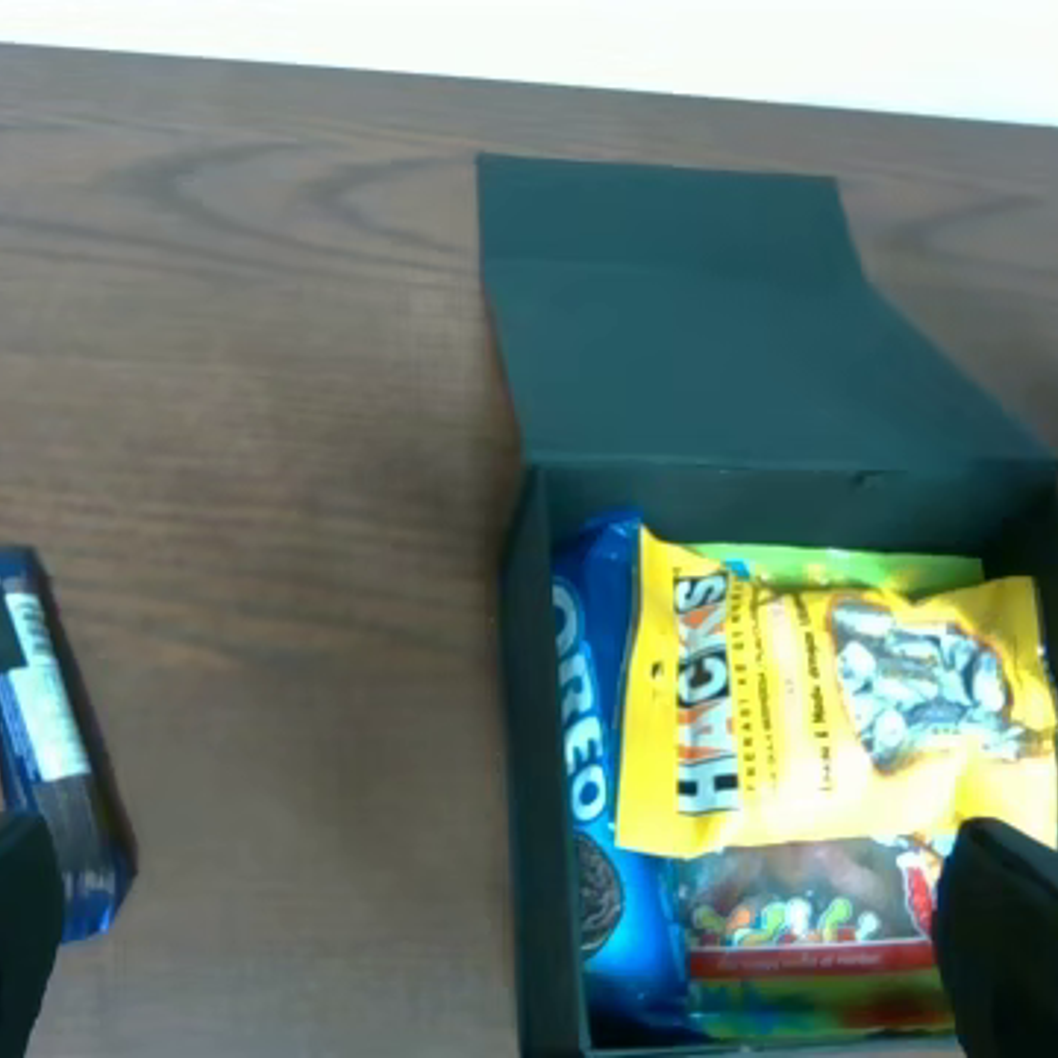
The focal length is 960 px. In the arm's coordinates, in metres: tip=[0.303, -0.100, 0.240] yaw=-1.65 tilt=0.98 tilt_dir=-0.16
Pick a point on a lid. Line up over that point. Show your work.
Lid: pixel (703, 339)
Going straight down, the gripper lands at: (385, 1010)
Error right in the image ≈ 0.119 m
Error up in the image ≈ 0.262 m
Image right, in the arm's axes = (cos(yaw), sin(yaw)) = (cos(-1.65), sin(-1.65)) = (-0.079, -0.997)
Image up, in the arm's axes = (-sin(yaw), cos(yaw)) = (0.997, -0.079)
Move = error right · image right + error up · image up = 0.119 · (-0.079, -0.997) + 0.262 · (0.997, -0.079) = (0.252, -0.139) m
New position = tip + move = (0.303, -0.100) + (0.252, -0.139) = (0.555, -0.239) m
Distance to move = √(0.252² + (-0.139)²) = 0.288 m
Lined up already (within 0.02 m)? 0.288 ≥ 0.02, so no
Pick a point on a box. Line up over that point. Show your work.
Box: pixel (742, 407)
Going straight down, the gripper lands at: (385, 1010)
Error right in the image ≈ 0.120 m
Error up in the image ≈ 0.206 m
Image right, in the arm's axes = (cos(yaw), sin(yaw)) = (cos(-1.65), sin(-1.65)) = (-0.079, -0.997)
Image up, in the arm's axes = (-sin(yaw), cos(yaw)) = (0.997, -0.079)
Move = error right · image right + error up · image up = 0.120 · (-0.079, -0.997) + 0.206 · (0.997, -0.079) = (0.196, -0.136) m
New position = tip + move = (0.303, -0.100) + (0.196, -0.136) = (0.499, -0.236) m
Distance to move = √(0.196² + (-0.136)²) = 0.239 m
Lined up already (within 0.02 m)? 0.239 ≥ 0.02, so no
